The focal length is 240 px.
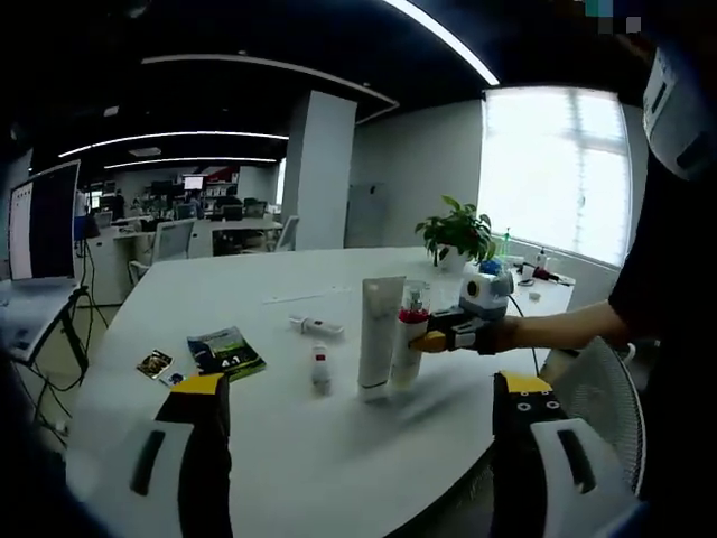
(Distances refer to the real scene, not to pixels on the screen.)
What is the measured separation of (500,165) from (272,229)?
8.595 feet

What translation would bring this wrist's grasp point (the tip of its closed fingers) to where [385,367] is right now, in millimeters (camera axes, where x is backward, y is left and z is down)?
(-174, -33, 80)

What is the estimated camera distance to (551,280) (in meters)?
1.145

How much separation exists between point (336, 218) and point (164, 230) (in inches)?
89.85

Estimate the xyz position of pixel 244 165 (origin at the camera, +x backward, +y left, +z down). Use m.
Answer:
(-5.176, 3.076, -2.702)

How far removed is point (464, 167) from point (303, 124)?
212.8 centimetres

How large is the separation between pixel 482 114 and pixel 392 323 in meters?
2.976

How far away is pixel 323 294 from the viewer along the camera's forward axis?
0.702m

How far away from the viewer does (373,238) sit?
374.6 centimetres

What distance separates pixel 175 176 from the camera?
4543 mm

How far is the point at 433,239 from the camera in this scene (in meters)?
1.114

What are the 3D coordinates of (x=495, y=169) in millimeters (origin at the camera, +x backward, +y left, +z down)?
(-2175, -1472, -1109)

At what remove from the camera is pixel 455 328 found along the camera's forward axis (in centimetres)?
31.7

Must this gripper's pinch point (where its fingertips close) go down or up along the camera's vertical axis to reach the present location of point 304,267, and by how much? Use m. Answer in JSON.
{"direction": "up", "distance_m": 0.060}

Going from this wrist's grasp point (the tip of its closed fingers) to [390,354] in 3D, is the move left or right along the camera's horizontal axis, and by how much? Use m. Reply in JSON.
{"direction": "right", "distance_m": 0.038}

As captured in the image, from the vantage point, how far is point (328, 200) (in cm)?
307.0

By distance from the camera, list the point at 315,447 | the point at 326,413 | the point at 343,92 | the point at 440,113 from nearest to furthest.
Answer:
the point at 315,447, the point at 326,413, the point at 440,113, the point at 343,92

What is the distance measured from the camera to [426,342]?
0.980 feet

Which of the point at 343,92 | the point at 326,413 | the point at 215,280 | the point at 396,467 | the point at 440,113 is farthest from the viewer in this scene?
the point at 343,92

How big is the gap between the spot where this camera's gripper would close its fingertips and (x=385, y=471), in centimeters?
19.2

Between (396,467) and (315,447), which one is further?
(315,447)

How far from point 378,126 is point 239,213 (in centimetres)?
269.9

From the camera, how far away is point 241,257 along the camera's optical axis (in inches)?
40.42

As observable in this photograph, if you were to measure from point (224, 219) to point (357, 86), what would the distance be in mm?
2535

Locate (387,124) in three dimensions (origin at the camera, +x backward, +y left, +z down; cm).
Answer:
(-337.4, -38.9, -237.7)

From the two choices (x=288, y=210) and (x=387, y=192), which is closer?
(x=288, y=210)
